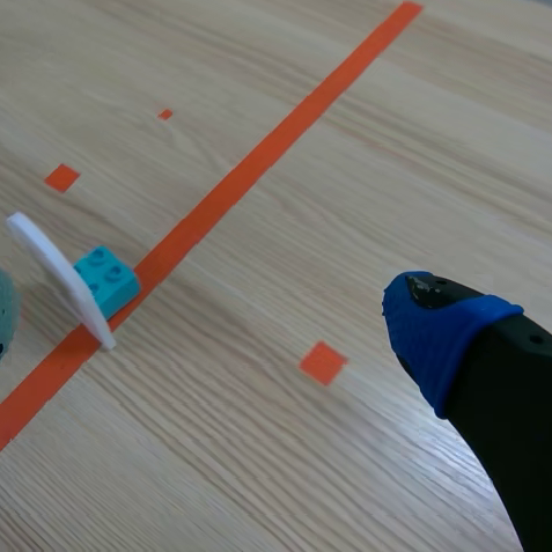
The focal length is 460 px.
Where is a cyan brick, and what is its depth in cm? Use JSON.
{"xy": [111, 282], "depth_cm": 24.8}
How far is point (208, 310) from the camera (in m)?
0.261
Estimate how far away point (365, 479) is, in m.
0.216
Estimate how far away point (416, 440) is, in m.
0.224
